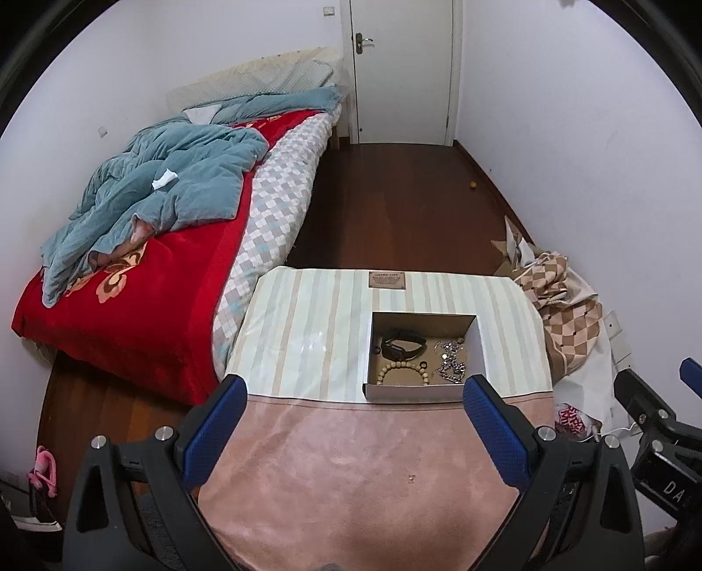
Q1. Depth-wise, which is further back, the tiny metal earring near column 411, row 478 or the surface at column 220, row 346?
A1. surface at column 220, row 346

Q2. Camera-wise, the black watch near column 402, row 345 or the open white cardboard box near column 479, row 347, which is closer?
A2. open white cardboard box

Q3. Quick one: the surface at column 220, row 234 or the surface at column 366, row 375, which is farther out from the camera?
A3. surface at column 220, row 234

